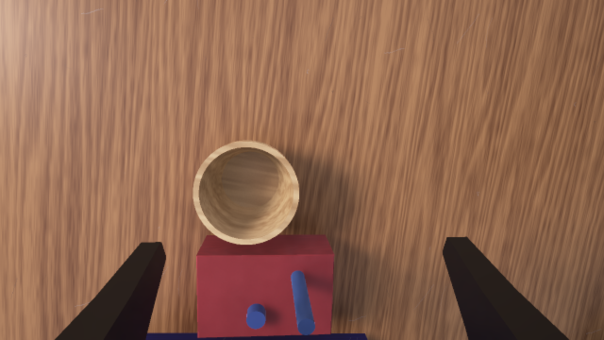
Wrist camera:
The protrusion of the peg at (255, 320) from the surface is 0.008 m.
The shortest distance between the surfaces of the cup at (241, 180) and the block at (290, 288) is 0.009 m.
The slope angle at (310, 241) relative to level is 90°.
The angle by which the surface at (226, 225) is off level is 86°.
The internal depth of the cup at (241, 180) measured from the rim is 0.039 m.
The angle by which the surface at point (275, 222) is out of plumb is 4°.
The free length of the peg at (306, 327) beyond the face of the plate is 0.047 m.
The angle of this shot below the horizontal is 80°.
